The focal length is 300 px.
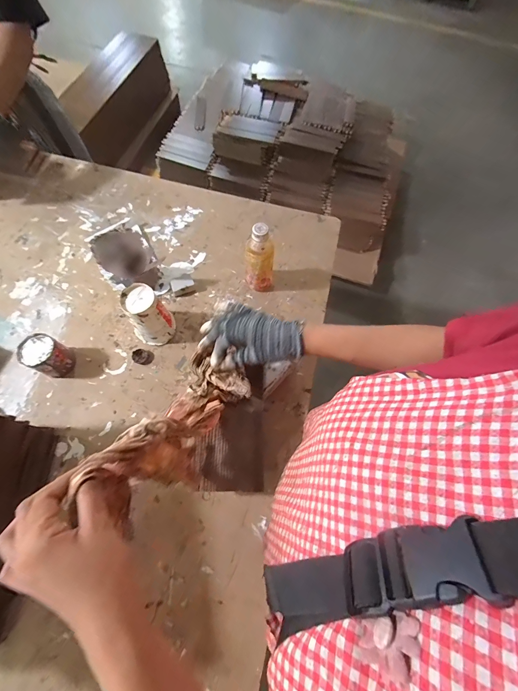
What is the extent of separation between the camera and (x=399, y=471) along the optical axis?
0.20 meters

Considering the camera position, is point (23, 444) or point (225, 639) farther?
point (23, 444)

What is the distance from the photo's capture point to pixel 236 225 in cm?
76.0

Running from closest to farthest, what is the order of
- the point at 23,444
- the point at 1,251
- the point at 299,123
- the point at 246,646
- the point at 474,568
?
the point at 474,568 → the point at 246,646 → the point at 23,444 → the point at 1,251 → the point at 299,123

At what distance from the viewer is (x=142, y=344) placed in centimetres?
63.1

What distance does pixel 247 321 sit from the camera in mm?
455

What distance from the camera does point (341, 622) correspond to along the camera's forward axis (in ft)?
0.59

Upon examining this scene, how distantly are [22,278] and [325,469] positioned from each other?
786 millimetres

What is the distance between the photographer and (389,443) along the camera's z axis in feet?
0.72

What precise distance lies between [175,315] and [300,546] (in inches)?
20.80

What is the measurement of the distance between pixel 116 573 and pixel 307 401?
16.52 inches

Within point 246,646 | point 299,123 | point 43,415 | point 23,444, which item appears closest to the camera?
point 246,646

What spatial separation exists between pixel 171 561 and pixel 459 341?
539 millimetres

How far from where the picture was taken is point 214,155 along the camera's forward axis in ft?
5.39

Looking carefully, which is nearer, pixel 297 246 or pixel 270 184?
pixel 297 246

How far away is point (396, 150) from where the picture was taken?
201.9 cm

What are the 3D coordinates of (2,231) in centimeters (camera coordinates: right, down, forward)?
(-63.3, -28.3, 73.7)

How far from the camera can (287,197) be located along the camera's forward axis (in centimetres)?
159.3

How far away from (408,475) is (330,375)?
0.41m

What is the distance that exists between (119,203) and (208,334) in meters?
0.55

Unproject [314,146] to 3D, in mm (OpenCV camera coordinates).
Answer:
(295, -1055, 1558)

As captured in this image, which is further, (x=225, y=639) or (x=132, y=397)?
(x=132, y=397)

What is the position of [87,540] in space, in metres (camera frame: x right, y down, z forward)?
(-0.139, 0.158, 0.246)
